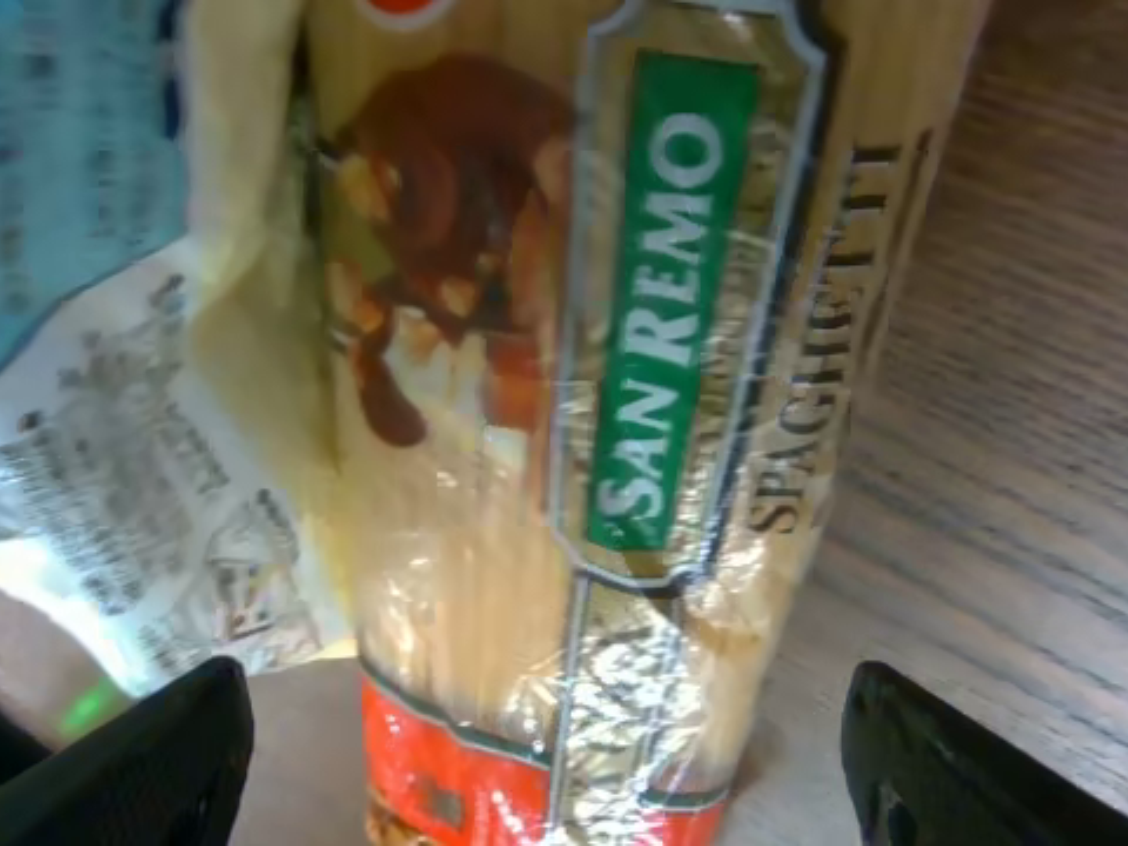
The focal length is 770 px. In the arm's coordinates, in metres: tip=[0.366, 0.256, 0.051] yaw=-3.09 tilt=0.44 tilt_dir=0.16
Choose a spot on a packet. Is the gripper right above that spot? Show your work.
Packet: pixel (626, 175)
Going straight down, the gripper lands at: (603, 599)
Gap right in the image ≈ 0.003 m
Gap up in the image ≈ 0.061 m
Image right, in the arm's axes = (cos(yaw), sin(yaw)) = (cos(-3.09), sin(-3.09)) = (-0.999, -0.052)
Image up, in the arm's axes = (-sin(yaw), cos(yaw)) = (0.052, -0.999)
Move = gap right · image right + gap up · image up = 0.003 · (-0.999, -0.052) + 0.061 · (0.052, -0.999) = (0.000, -0.061) m
Goal = tip + move = (0.366, 0.256) + (0.000, -0.061) = (0.366, 0.195) m
Distance to move = √(0.000² + (-0.061)²) = 0.061 m
Lined up (within 0.02 m)? 0.061 ≥ 0.02, so no
